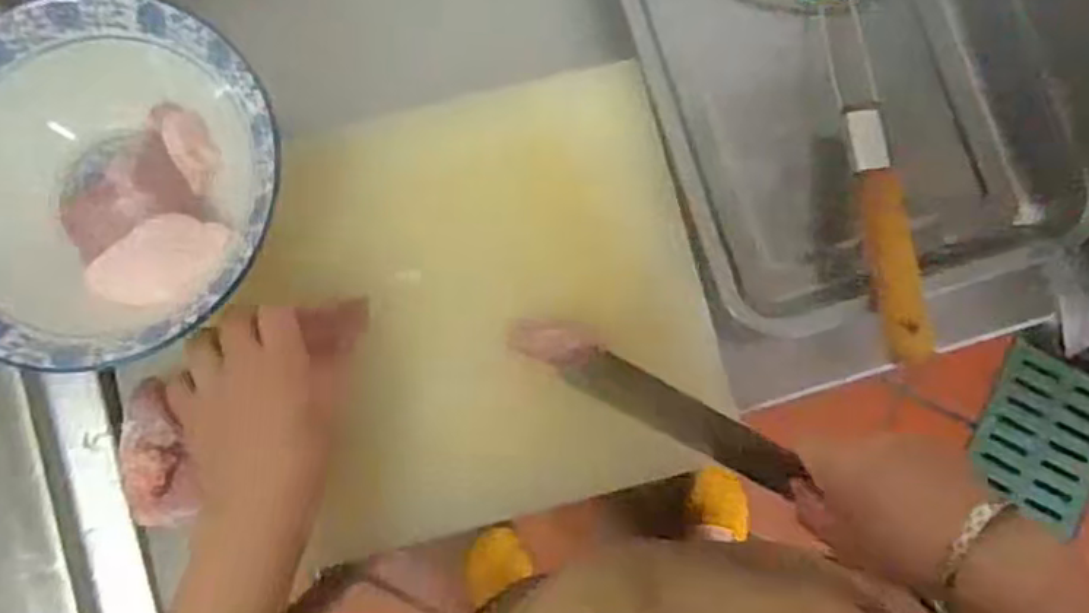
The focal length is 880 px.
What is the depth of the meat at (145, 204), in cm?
52.6
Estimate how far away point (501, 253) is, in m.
0.547
